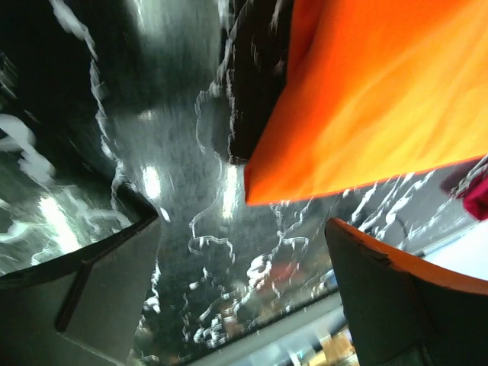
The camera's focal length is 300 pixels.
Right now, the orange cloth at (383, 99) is 9 cm from the gripper tips.
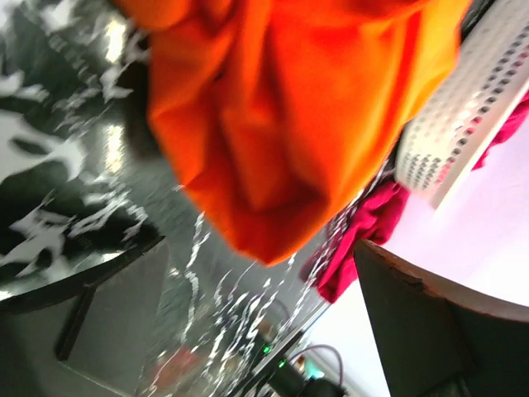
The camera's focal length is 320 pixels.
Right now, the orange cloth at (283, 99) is 7 cm from the gripper tips.
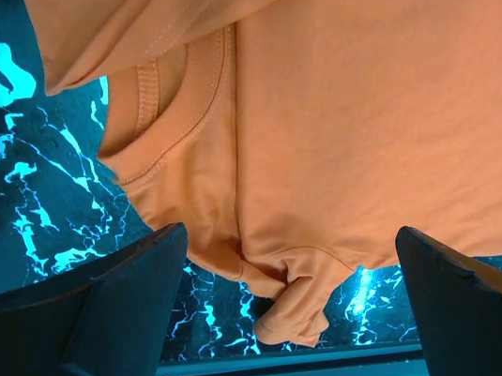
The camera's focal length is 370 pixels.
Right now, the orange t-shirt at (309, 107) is 11 cm from the gripper tips.
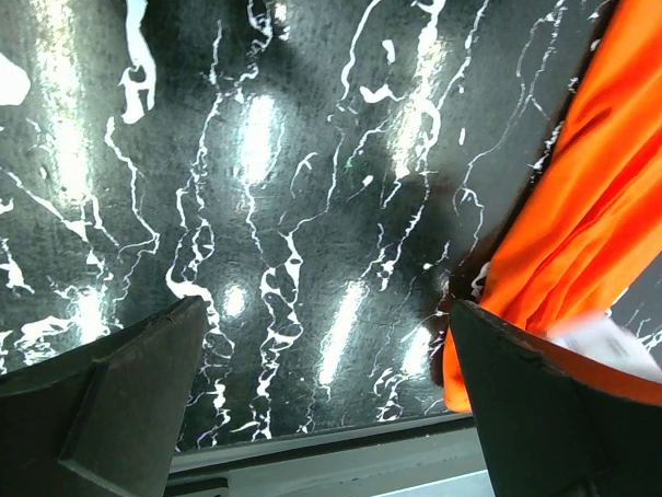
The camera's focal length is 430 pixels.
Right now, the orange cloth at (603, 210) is 23 cm from the gripper tips.
